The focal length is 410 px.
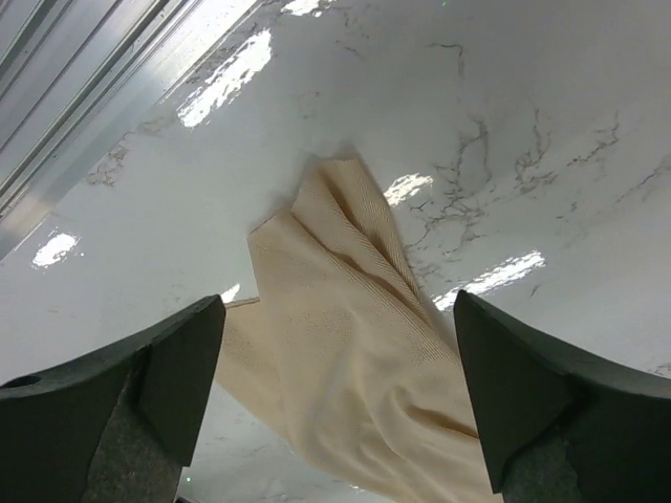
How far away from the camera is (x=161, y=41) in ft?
0.496

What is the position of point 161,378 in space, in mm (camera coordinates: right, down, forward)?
(-43, 30, 99)

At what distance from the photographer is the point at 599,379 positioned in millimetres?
75

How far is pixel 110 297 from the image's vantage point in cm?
22.1

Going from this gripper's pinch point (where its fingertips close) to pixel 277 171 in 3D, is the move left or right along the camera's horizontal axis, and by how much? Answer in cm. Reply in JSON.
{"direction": "left", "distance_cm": 2.5}

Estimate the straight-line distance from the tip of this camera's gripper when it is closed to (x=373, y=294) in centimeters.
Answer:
5.6

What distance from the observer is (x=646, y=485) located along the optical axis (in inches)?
2.37

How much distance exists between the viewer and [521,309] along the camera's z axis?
202 mm

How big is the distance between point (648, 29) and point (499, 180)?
64 mm

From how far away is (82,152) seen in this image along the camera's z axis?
0.592ft

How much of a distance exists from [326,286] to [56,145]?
143 mm

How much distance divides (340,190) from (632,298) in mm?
147

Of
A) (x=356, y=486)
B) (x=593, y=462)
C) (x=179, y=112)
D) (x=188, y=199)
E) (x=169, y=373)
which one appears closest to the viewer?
(x=593, y=462)

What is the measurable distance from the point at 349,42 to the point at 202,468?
33.3cm

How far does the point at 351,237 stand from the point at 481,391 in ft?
0.283

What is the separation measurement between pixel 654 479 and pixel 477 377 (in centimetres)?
6.9

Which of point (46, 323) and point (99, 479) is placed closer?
point (99, 479)

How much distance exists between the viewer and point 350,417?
0.266m

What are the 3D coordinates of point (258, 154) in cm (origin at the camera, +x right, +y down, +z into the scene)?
(-3.3, -4.0, 16.5)

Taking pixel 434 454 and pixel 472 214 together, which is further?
pixel 434 454

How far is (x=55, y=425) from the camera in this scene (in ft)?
0.205

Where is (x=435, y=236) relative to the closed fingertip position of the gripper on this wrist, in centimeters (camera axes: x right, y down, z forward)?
(4.3, -2.6, 3.2)

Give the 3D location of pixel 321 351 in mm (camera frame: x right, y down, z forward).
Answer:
(-11, 55, 230)

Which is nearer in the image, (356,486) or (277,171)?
(277,171)

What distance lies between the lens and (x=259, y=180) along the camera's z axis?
172 mm

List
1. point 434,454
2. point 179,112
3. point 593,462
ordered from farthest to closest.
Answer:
point 434,454 > point 179,112 > point 593,462

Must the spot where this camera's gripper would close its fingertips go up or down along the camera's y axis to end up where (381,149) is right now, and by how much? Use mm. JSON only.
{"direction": "up", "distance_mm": 59}
